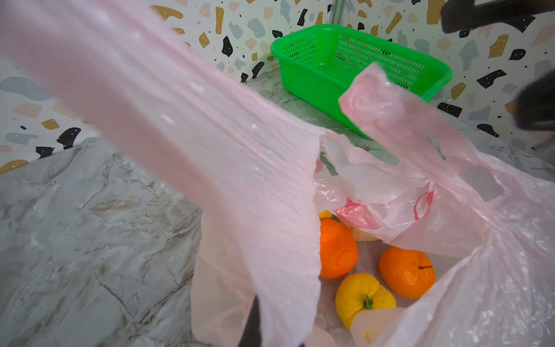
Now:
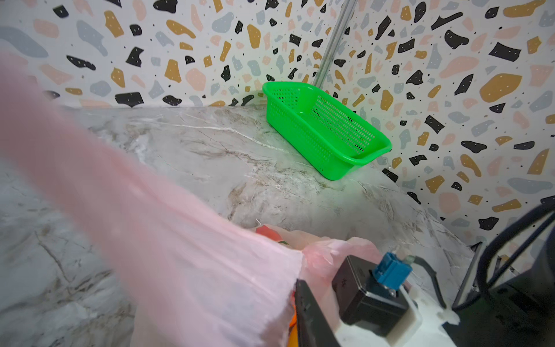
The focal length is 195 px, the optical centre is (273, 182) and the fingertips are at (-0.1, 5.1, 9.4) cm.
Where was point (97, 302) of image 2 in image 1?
[161, 333]
